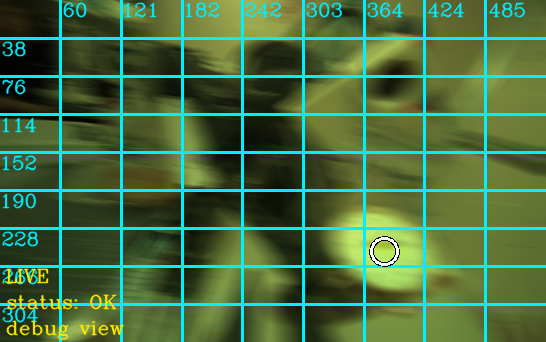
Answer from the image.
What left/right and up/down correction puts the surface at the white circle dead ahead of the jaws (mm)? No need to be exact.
right: 36 millimeters / up: 39 millimeters
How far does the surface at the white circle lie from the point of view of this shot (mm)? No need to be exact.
approximately 61 millimeters
